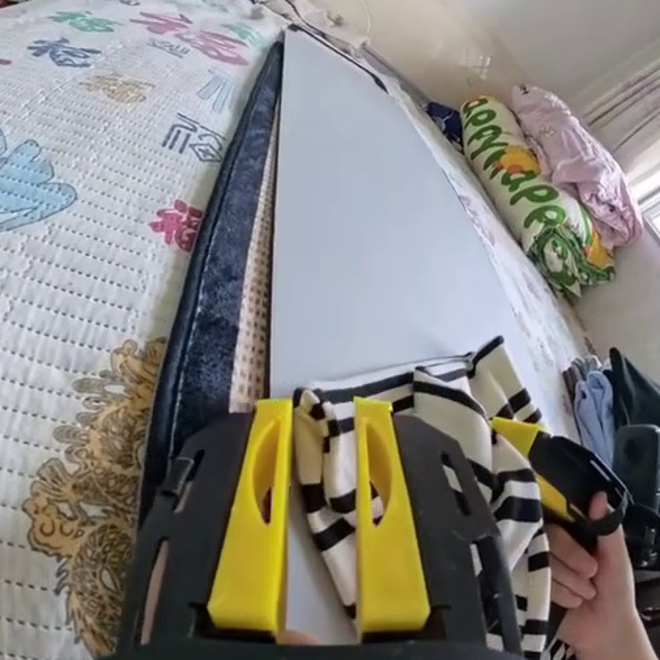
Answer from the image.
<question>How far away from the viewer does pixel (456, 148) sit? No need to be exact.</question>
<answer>About 183 cm</answer>
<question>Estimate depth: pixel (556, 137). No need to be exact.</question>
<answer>About 137 cm</answer>
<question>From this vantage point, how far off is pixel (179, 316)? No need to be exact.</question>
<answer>About 20 cm</answer>
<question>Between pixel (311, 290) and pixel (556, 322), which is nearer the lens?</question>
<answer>Pixel (311, 290)</answer>
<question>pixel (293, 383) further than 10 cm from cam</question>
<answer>Yes</answer>
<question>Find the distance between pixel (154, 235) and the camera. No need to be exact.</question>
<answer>About 23 cm</answer>
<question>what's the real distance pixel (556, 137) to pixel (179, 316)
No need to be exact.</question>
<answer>About 183 cm</answer>
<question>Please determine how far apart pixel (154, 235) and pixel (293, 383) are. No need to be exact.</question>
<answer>About 14 cm</answer>
